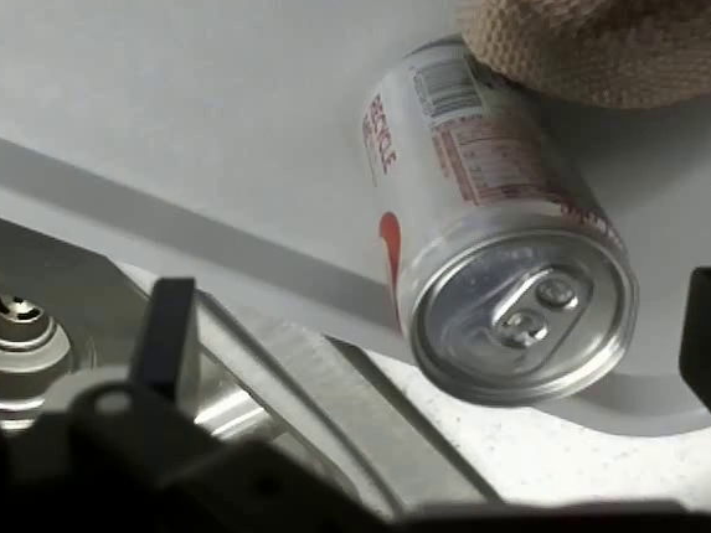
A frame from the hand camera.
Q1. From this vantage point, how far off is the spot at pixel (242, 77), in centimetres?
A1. Roughly 28.4 centimetres from the viewpoint.

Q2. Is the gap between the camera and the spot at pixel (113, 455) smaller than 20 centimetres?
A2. Yes.

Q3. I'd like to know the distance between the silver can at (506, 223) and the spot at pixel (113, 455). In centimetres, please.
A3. Around 12.4 centimetres.

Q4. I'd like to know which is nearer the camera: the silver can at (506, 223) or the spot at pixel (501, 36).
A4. It's the silver can at (506, 223).

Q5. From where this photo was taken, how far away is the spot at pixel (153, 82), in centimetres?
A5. Maybe 28.1 centimetres.

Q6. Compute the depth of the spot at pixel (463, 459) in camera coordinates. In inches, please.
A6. Estimated at 16.0 inches.

